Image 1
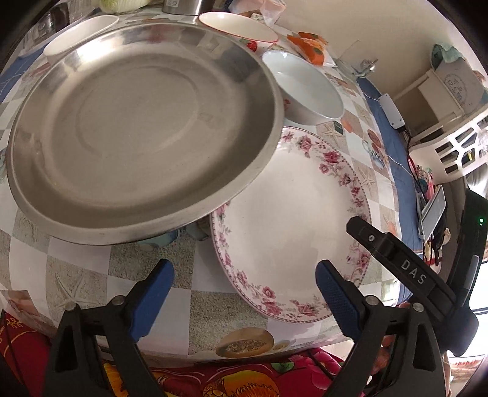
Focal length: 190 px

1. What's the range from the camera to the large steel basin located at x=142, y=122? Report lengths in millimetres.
Depth: 119mm.
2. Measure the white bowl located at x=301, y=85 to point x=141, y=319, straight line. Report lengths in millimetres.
They're about 283mm apart.
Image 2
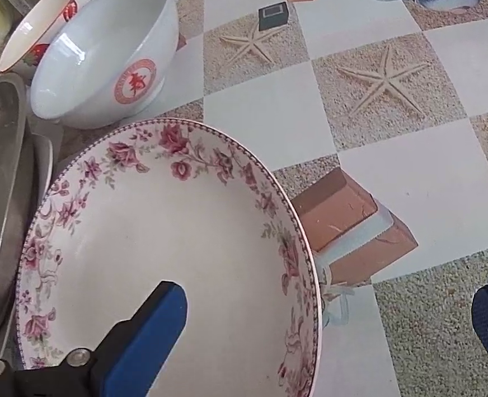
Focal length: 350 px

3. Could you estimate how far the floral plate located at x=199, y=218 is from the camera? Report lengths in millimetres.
162mm.
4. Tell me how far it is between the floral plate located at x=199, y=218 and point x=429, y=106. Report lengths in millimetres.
Just about 122mm.
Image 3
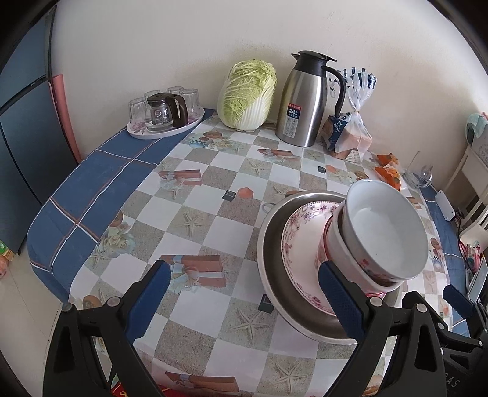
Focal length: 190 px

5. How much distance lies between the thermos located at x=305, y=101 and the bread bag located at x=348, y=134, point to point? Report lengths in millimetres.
That's roughly 140mm.
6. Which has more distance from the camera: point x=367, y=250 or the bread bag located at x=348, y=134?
Looks like the bread bag located at x=348, y=134.
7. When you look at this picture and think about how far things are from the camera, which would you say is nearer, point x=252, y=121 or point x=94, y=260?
That would be point x=94, y=260.
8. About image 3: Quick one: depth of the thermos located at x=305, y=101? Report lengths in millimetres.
It's about 402mm away.
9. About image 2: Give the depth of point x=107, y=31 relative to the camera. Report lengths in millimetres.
Roughly 218mm from the viewpoint.
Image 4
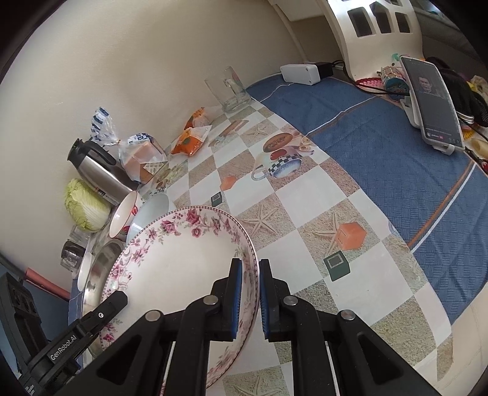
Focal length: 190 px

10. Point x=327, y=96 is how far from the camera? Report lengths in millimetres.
About 288mm from the camera.
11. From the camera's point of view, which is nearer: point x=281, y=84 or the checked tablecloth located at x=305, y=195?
It's the checked tablecloth located at x=305, y=195.
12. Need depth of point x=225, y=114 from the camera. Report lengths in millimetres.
Its depth is about 465mm.
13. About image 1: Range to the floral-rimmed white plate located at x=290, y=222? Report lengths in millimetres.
About 170mm.
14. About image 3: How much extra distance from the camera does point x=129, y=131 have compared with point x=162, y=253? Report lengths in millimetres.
Looks like 216mm.
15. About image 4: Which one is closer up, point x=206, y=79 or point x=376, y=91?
Point x=376, y=91 is the nearer one.
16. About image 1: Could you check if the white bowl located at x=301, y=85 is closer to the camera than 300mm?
Yes.
